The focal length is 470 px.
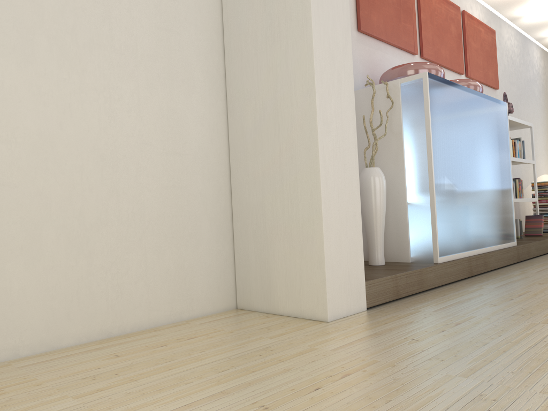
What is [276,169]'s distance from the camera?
269 centimetres

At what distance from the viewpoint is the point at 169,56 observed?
8.88 feet

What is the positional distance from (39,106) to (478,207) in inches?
133

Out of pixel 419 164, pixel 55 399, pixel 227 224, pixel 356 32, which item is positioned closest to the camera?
pixel 55 399

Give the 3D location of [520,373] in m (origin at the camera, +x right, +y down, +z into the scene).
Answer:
(0.81, 0.55, 1.56)

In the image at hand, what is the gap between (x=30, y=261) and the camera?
2120 millimetres

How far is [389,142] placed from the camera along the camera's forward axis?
367 cm

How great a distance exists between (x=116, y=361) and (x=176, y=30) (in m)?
1.84

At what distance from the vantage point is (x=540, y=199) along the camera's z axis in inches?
255

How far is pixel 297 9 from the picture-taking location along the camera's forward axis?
2.56 m

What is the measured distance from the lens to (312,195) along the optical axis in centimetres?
251

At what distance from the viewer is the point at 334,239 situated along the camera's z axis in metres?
2.52

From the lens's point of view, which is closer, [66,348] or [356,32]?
[66,348]

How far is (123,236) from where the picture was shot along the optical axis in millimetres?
2446

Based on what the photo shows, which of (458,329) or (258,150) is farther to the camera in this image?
(258,150)

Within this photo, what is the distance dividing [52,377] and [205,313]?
1.10m

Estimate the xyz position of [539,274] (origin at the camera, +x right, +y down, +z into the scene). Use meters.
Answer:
(2.10, 0.54, 3.75)

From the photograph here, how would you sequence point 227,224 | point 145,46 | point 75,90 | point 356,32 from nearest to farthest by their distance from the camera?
1. point 75,90
2. point 145,46
3. point 227,224
4. point 356,32

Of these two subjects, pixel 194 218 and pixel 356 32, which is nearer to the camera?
pixel 194 218

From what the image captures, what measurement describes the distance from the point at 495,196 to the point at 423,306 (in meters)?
2.05

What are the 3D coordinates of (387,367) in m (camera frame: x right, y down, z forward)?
(0.40, 0.58, 1.69)

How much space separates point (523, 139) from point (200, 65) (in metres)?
5.87

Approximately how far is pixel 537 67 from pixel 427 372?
25.3 ft
